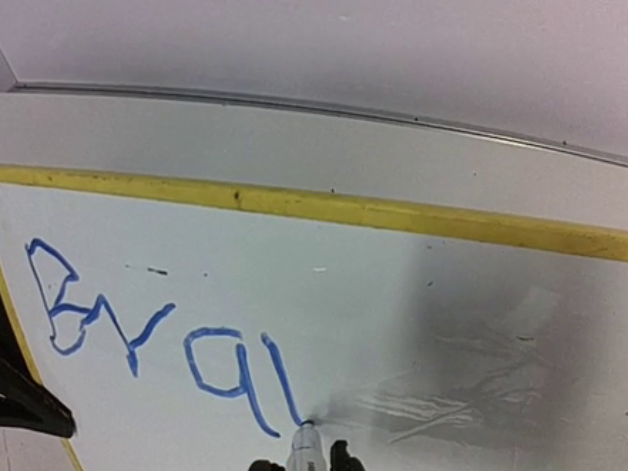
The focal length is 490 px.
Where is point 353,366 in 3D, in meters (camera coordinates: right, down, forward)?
(0.011, 0.037, 0.134)

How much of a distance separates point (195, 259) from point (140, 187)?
27mm

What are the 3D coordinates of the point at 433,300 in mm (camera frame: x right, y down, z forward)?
(29, 16, 118)

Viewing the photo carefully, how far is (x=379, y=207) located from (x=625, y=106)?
0.393 meters

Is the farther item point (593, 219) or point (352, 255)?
point (593, 219)

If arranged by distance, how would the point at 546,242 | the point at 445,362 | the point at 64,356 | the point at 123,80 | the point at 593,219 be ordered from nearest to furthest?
1. the point at 546,242
2. the point at 445,362
3. the point at 64,356
4. the point at 593,219
5. the point at 123,80

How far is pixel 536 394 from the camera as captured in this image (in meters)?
0.118

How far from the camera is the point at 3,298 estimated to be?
0.611ft

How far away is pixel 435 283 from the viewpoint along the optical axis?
0.116 m

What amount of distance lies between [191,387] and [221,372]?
0.018m

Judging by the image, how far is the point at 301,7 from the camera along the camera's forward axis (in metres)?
0.445

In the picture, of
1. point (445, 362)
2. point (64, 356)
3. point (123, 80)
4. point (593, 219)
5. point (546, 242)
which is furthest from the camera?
point (123, 80)

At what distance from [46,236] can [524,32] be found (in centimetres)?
39.1

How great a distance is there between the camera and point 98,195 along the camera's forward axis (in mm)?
142

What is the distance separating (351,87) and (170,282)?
15.91 inches

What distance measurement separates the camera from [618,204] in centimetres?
36.7

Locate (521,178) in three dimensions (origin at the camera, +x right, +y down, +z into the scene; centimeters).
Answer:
(18.0, -4.9, 39.8)

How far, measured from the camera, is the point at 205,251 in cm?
13.5

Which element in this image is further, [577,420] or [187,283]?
[187,283]

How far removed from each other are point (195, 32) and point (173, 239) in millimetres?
456

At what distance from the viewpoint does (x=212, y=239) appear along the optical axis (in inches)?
5.23

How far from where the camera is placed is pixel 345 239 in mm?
119

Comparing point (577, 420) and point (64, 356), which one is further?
point (64, 356)
